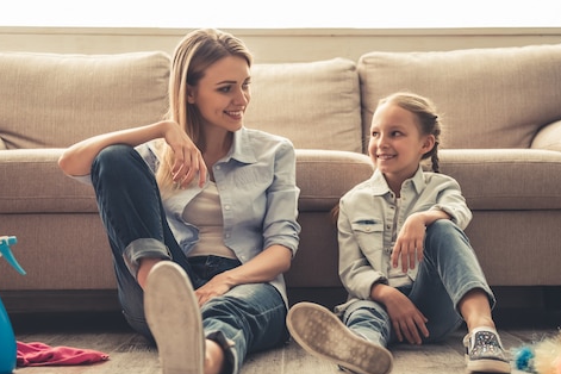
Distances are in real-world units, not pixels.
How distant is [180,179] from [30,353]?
489mm

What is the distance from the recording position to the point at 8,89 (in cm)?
286

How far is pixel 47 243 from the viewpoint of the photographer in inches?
92.2

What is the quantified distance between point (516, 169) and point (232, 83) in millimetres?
892

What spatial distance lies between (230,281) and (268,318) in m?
0.11

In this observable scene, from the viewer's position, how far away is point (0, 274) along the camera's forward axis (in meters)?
2.35

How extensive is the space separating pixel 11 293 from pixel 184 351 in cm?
194

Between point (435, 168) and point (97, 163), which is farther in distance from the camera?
point (435, 168)

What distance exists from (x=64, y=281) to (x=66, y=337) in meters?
0.18

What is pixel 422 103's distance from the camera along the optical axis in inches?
85.9

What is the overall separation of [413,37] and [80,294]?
62.0 inches

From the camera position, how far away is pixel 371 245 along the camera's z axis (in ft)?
6.72

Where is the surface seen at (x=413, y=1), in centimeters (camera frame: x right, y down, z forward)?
(53, -74, 341)

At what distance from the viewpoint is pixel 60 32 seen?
128 inches

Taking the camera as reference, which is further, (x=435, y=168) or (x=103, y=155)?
(x=435, y=168)

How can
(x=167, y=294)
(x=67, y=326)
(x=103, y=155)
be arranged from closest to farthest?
1. (x=167, y=294)
2. (x=103, y=155)
3. (x=67, y=326)

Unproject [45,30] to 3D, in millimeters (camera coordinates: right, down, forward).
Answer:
(-887, -592, 3254)

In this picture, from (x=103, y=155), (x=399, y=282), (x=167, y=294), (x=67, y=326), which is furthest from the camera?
(x=67, y=326)

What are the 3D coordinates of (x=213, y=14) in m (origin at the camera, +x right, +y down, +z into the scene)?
(-0.27, -0.69, 3.41)

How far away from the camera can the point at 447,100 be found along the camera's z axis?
2.90 meters

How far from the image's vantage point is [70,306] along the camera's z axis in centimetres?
305

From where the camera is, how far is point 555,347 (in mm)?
1660

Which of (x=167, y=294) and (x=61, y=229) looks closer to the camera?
(x=167, y=294)
